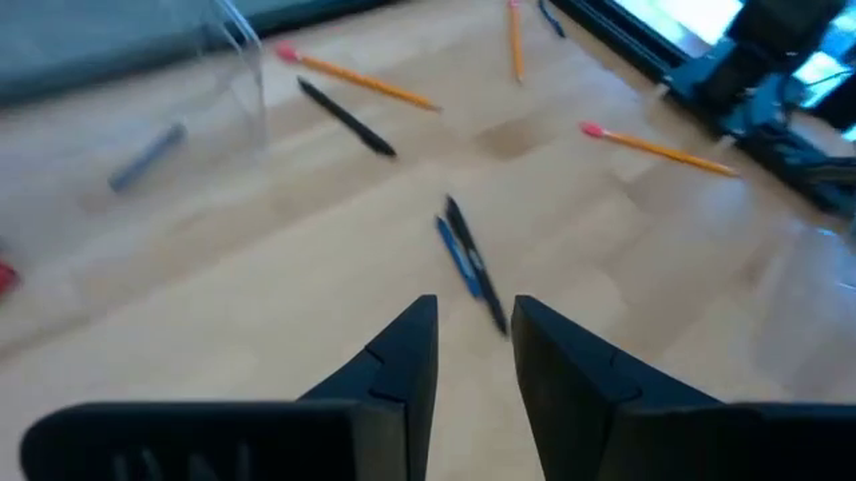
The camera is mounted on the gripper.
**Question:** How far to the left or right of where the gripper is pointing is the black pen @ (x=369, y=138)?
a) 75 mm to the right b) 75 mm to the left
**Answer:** b

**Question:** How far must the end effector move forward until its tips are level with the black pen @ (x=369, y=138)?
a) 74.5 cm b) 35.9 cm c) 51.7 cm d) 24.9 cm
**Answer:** b

